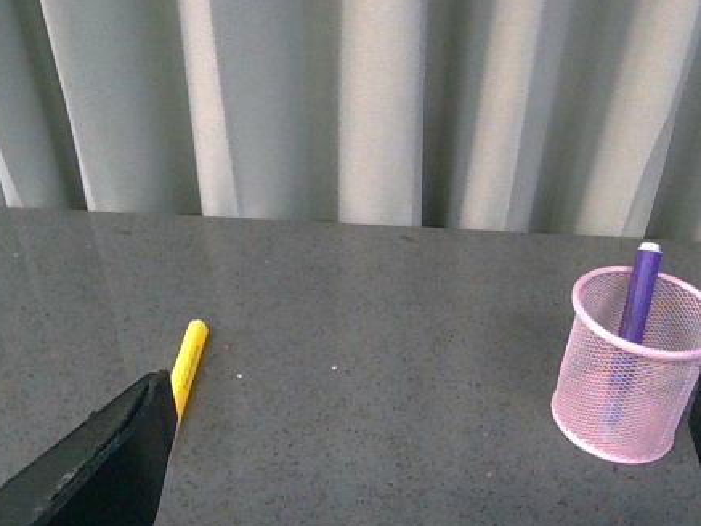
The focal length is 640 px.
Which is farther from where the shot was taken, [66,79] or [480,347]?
[66,79]

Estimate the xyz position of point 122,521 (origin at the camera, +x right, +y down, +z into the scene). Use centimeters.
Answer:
(-3.0, 3.4, 8.4)

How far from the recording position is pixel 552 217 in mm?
703

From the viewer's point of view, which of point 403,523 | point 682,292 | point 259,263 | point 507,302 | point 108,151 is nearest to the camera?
point 403,523

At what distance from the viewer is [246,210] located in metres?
0.672

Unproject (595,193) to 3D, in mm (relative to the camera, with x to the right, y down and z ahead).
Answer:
(254, -72, 654)

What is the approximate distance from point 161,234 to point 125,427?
0.588 meters

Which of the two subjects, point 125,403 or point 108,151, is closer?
point 125,403

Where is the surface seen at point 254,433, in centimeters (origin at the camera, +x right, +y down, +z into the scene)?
(-6.2, 11.1, 41.8)

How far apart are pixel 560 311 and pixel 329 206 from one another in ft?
0.919

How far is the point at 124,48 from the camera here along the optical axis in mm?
598

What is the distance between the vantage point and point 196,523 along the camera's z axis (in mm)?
360

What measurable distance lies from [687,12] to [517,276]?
0.264 meters

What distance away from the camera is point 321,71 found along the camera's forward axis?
623 mm

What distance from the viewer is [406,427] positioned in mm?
425

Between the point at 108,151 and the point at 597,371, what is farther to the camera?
the point at 108,151

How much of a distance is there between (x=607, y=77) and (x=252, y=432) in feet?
1.511

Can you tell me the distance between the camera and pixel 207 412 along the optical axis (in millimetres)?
434

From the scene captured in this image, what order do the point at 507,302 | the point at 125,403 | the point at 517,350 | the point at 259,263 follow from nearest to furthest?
the point at 125,403, the point at 517,350, the point at 507,302, the point at 259,263

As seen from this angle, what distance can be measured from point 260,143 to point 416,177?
6.24 inches

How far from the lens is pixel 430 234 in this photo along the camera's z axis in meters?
0.661

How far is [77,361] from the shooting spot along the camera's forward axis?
477 millimetres

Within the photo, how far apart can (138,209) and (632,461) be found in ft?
1.756
